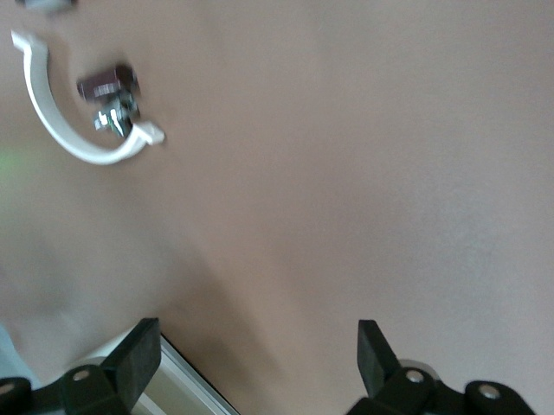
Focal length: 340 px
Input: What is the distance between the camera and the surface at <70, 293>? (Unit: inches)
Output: 23 in.
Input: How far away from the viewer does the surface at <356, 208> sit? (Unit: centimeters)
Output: 36 cm.
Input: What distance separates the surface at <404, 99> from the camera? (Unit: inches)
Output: 12 in.
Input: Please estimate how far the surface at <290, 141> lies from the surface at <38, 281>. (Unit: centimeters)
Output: 55 cm.
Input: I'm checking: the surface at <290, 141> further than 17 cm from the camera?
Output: Yes.
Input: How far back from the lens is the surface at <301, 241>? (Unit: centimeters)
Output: 40 cm.
